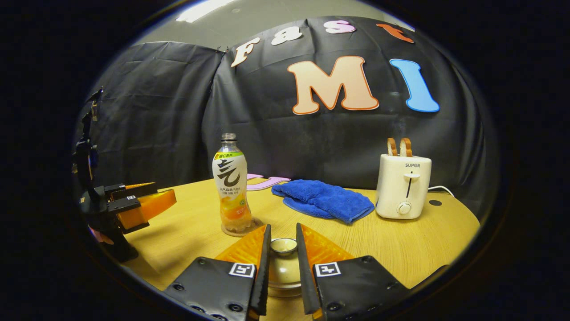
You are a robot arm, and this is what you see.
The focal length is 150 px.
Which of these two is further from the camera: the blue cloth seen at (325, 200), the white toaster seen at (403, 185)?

The blue cloth

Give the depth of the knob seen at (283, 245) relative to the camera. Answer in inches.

4.5 inches

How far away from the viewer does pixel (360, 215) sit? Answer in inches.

12.5 inches

